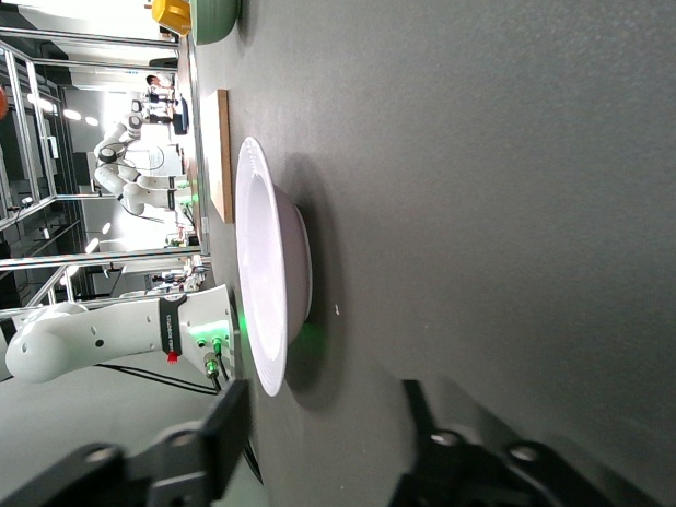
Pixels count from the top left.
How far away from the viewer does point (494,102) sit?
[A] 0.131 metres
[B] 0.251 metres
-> [A]
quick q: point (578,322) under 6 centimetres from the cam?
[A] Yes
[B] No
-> [B]
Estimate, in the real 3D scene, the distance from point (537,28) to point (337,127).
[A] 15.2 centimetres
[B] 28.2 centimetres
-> [A]
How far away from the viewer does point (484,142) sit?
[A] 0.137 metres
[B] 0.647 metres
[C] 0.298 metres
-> [A]
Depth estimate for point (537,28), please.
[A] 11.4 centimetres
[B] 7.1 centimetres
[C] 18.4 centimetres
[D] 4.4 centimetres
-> [A]
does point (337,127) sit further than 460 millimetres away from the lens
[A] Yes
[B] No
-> [B]
